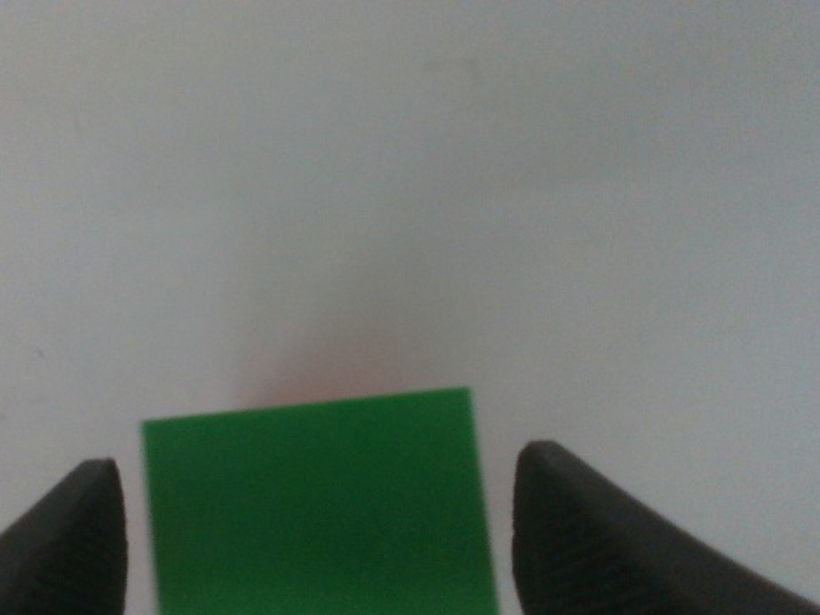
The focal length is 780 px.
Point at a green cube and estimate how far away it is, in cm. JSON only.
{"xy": [318, 509], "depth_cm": 12.4}
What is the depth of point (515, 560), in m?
0.121
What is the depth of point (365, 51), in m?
0.223
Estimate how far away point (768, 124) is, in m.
0.215
